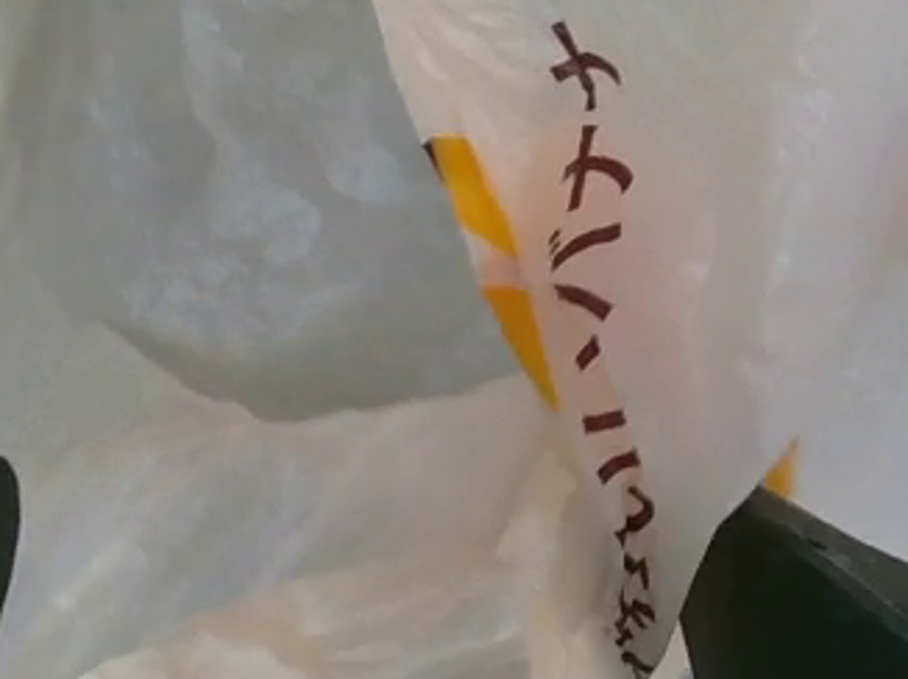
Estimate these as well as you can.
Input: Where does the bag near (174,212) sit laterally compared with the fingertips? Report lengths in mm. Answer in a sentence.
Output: The lateral shift required before the jaws line up with the bag near (174,212) is 47 mm to the left.
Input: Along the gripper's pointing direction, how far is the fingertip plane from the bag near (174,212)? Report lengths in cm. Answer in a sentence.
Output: The approach depth from the fingertips to the bag near (174,212) is about 13.4 cm.
